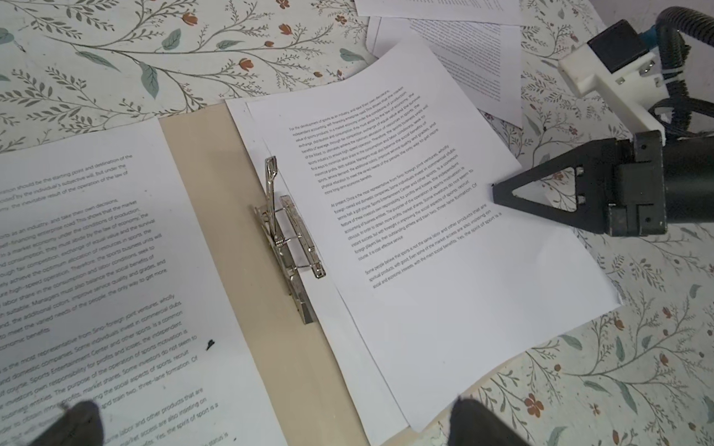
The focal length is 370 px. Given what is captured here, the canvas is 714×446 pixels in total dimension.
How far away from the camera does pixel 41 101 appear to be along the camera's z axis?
0.258 metres

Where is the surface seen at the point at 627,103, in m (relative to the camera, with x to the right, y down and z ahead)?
(0.192, -0.083, 0.316)

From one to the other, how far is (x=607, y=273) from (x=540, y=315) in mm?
125

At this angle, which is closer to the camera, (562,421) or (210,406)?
(210,406)

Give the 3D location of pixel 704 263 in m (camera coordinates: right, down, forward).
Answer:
(0.422, 0.045, 0.565)

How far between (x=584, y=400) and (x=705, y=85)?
57.3 centimetres

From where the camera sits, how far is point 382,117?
41.5 centimetres

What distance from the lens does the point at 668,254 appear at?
542 mm

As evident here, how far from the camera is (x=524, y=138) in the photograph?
512 millimetres

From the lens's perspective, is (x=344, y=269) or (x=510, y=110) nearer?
(x=344, y=269)

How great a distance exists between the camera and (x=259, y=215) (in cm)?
30.4

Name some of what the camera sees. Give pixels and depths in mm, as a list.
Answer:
- folder (231, 249): 286 mm
- metal fastener (288, 236): 305 mm
- top sheet (415, 236): 374 mm

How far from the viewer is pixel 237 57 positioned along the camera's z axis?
36.3 centimetres

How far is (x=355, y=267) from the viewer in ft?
1.087

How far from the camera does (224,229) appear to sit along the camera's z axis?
289 mm

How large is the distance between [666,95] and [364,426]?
0.322 m

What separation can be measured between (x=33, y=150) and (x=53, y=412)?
0.588ft

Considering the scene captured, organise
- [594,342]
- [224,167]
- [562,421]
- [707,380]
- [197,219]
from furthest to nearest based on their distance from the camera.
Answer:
1. [707,380]
2. [594,342]
3. [562,421]
4. [224,167]
5. [197,219]
